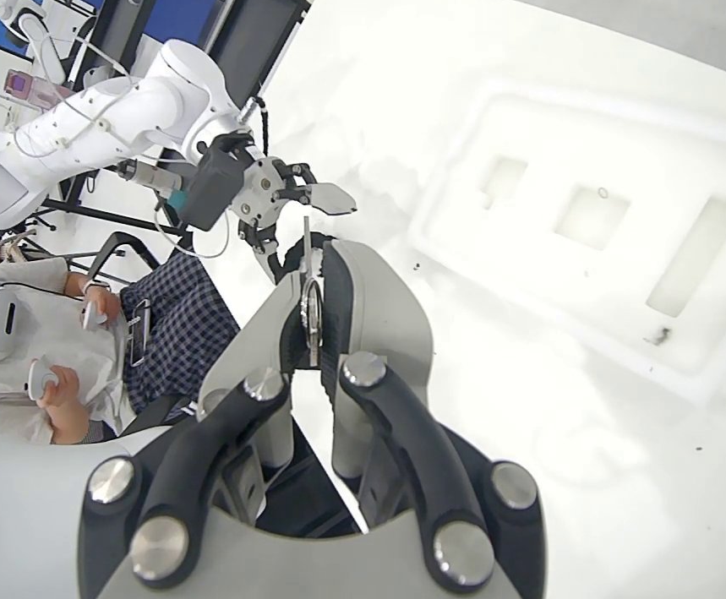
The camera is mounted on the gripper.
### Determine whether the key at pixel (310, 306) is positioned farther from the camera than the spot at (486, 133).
nope

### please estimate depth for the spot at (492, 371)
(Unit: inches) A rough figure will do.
Close to 17 in.

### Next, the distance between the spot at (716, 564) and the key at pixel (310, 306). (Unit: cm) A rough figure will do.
42 cm or so.

